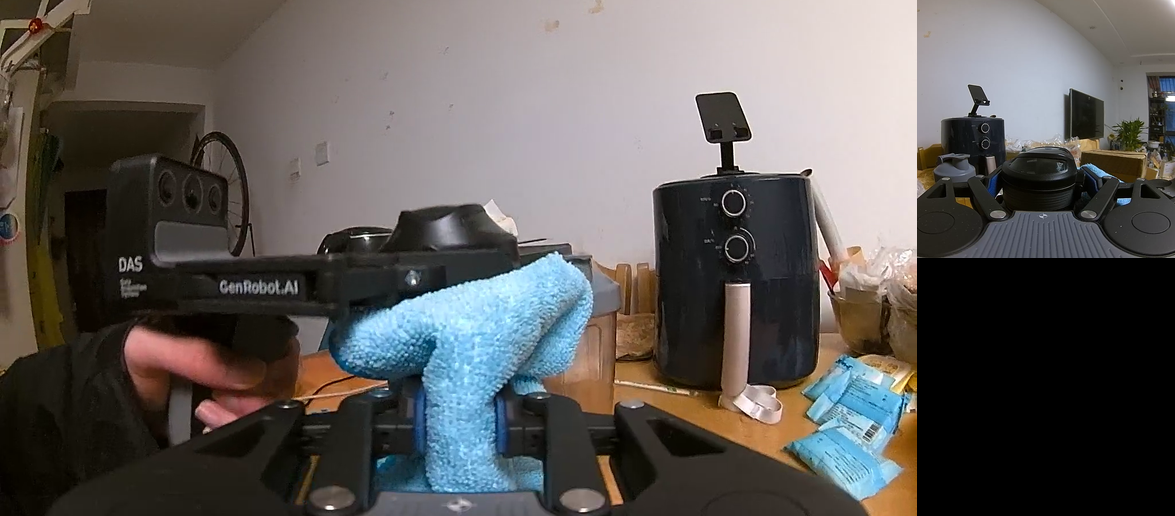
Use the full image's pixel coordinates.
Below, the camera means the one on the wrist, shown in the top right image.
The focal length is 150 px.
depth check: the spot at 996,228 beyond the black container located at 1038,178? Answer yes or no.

No.

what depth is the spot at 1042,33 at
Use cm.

~132.9 centimetres.

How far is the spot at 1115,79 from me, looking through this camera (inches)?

~116.8 inches.

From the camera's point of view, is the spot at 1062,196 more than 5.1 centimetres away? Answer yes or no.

Yes.

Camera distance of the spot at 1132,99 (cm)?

~281.3 centimetres.

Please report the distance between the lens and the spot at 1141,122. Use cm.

~180.4 centimetres.

